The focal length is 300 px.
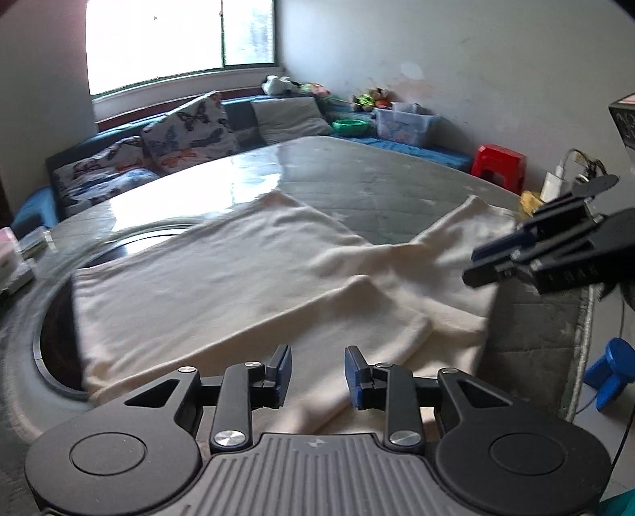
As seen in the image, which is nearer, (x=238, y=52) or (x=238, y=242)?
(x=238, y=242)

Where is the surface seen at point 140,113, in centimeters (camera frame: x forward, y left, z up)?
(184.0, 135.4, 114.5)

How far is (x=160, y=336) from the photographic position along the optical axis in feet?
0.68

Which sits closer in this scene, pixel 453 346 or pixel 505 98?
pixel 453 346

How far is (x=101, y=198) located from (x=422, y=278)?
1.66 m

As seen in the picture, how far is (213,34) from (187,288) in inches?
127.54

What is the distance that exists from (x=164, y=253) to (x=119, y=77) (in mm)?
2776

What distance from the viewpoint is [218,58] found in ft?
8.14

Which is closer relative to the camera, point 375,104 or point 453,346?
point 453,346

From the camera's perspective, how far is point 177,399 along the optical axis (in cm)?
7.0

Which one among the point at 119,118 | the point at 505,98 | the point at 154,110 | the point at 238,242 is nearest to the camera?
the point at 238,242

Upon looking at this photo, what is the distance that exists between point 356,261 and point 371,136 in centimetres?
222.1

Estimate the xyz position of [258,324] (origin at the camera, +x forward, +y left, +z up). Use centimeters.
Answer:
(19.7, 4.0, -4.4)

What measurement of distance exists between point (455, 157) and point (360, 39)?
4.647 ft

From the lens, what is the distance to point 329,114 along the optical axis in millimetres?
2518

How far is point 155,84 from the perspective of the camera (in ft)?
6.79

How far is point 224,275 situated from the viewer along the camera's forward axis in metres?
0.27

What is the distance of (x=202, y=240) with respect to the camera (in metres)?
0.33

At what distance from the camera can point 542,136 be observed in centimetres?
147.5

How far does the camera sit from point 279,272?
0.879 ft

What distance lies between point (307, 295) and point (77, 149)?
1991 millimetres

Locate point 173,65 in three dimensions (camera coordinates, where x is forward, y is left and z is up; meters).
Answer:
(2.209, 1.363, 1.866)

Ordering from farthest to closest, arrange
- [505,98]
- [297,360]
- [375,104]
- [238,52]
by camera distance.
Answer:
[238,52]
[375,104]
[505,98]
[297,360]
